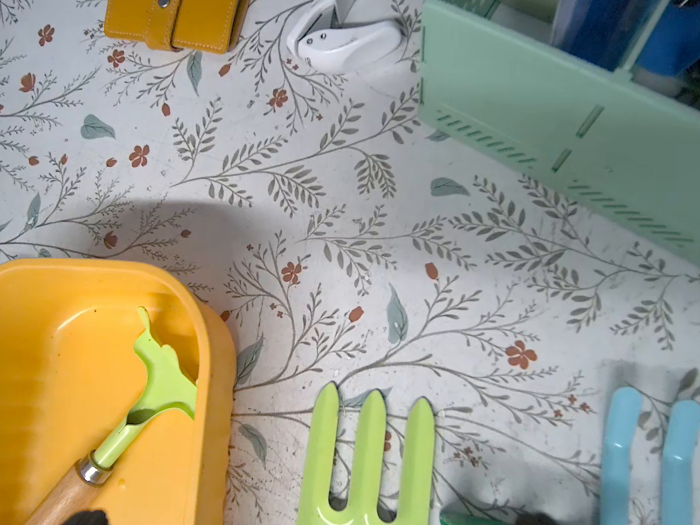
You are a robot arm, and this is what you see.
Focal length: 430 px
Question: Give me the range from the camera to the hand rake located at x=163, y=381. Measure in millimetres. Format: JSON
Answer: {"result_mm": 259}

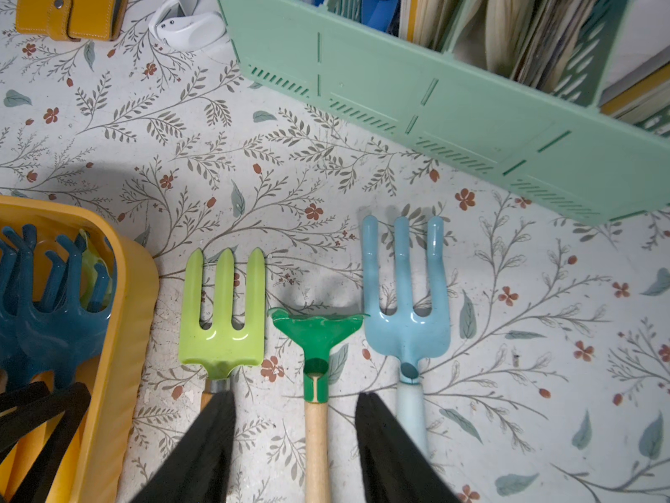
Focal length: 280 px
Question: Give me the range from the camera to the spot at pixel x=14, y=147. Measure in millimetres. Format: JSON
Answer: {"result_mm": 242}

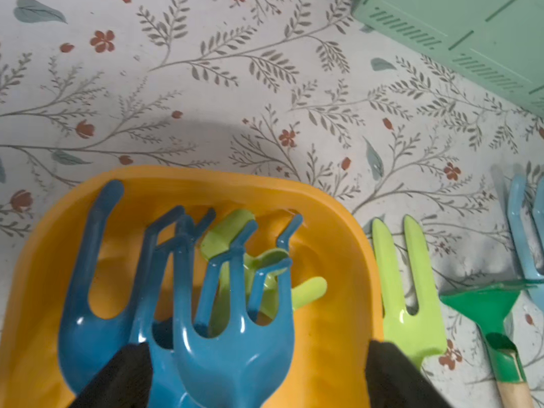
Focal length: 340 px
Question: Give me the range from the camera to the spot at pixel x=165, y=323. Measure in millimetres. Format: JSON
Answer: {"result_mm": 184}

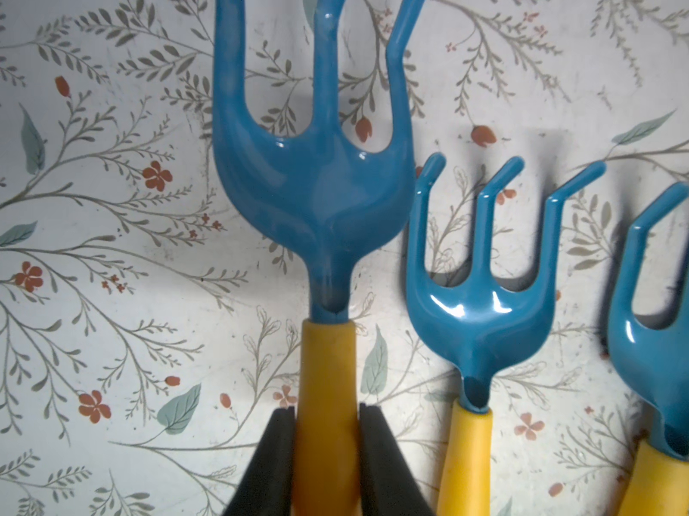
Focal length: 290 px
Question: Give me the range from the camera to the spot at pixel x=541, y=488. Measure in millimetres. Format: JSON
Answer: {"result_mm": 163}

